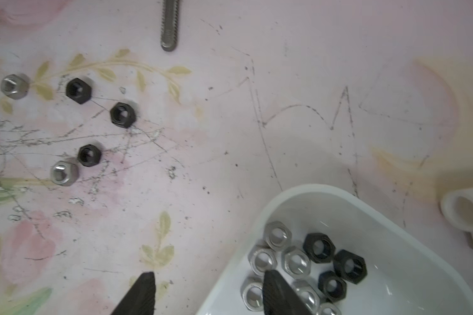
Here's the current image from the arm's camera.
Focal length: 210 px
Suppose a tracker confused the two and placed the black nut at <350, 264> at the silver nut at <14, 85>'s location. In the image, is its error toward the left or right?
left
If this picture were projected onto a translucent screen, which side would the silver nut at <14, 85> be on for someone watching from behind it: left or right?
right
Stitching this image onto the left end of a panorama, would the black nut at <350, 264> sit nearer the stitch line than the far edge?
yes
